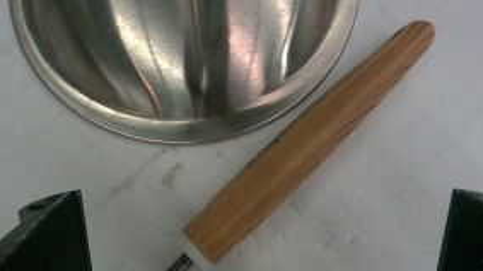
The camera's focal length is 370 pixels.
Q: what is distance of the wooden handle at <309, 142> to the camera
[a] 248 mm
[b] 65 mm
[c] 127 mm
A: [c]
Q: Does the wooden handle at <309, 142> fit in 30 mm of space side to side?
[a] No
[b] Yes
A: [b]
